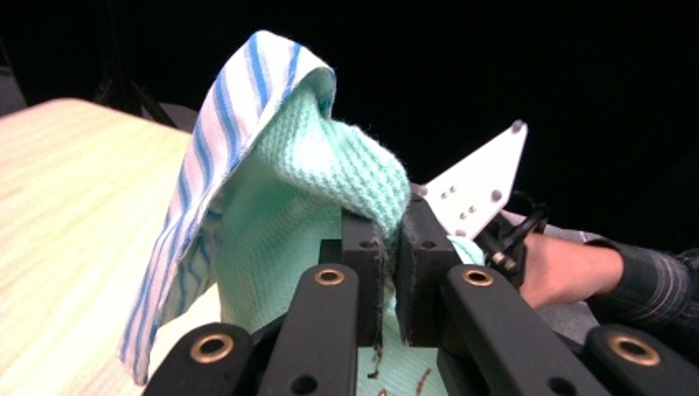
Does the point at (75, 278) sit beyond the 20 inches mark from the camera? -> Nope
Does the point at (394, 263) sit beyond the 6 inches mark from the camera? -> Nope
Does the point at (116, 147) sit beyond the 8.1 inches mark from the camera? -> Yep
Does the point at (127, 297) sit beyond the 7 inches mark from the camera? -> Yep
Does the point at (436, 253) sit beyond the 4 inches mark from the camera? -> Nope
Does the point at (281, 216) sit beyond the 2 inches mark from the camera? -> Yep
